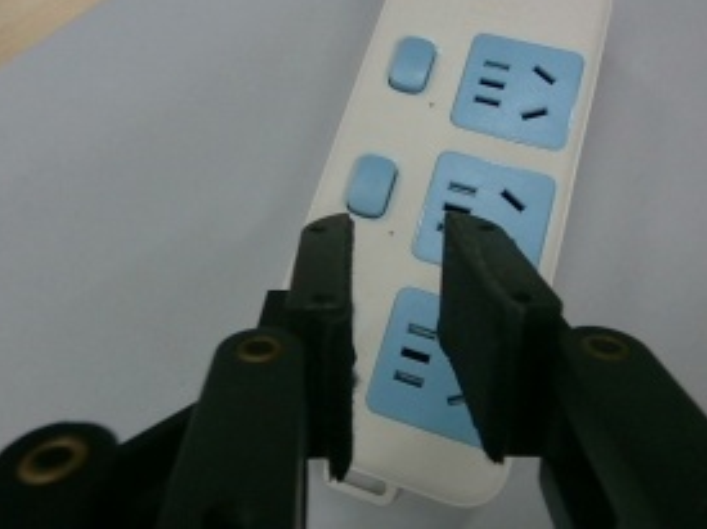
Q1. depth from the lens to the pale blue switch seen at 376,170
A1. Looks like 16.4 cm.

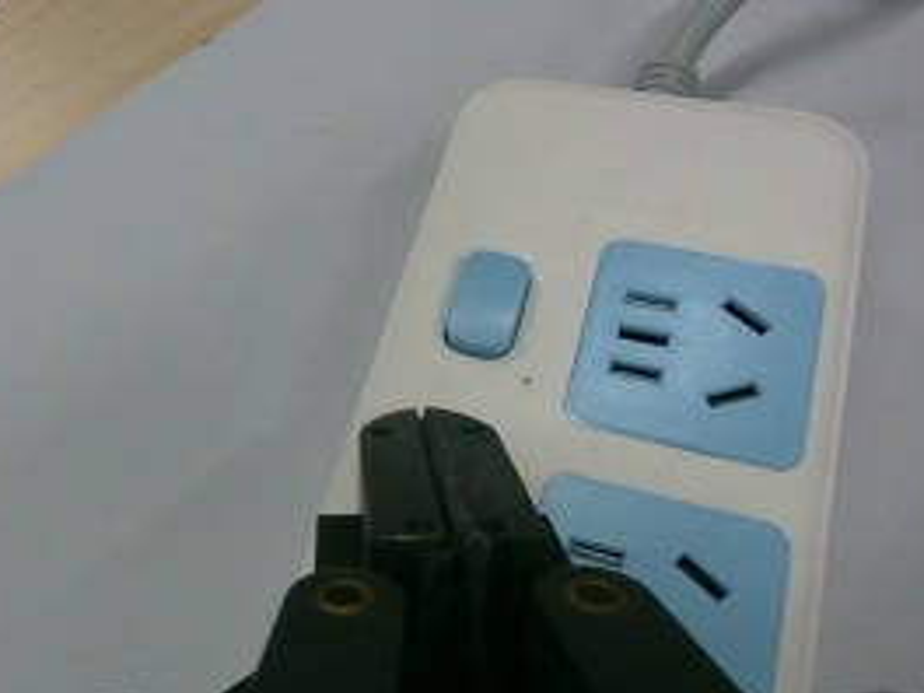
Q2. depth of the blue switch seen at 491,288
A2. Looks like 12.6 cm.

